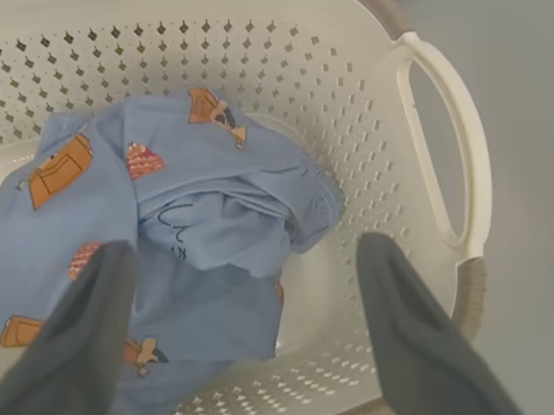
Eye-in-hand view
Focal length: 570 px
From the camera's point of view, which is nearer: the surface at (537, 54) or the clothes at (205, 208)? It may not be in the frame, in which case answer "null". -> The clothes at (205, 208).
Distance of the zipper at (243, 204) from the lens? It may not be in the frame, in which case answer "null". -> null
